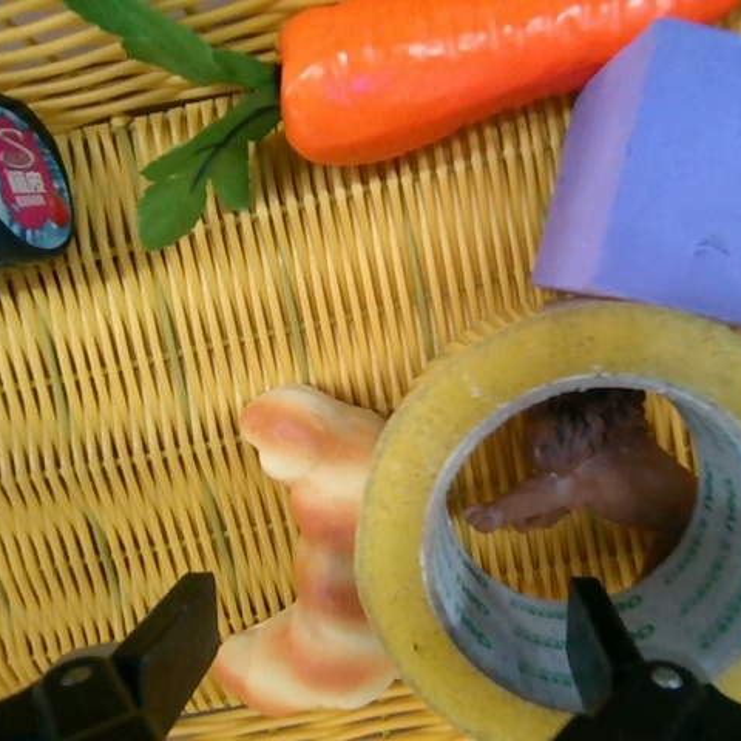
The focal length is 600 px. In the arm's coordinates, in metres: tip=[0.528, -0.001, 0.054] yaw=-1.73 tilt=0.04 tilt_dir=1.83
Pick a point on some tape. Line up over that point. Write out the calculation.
Tape: at (419, 508)
Spot straight below the gripper: (398, 590)
Offset right in the picture ≈ 0.008 m
Offset up in the picture ≈ 0.033 m
Picture right, in the arm's axes = (cos(yaw), sin(yaw)) = (cos(-1.73), sin(-1.73)) = (-0.159, -0.987)
Picture up, in the arm's axes = (-sin(yaw), cos(yaw)) = (0.987, -0.159)
Move = offset right × picture right + offset up × picture up = 0.008 × (-0.159, -0.987) + 0.033 × (0.987, -0.159) = (0.031, -0.013) m
Target = tip + move = (0.528, -0.001) + (0.031, -0.013) = (0.559, -0.014) m
Length of the move = √(0.031² + (-0.013)²) = 0.034 m
Lined up to begin with (within 0.02 m)? 0.034 ≥ 0.02, so no
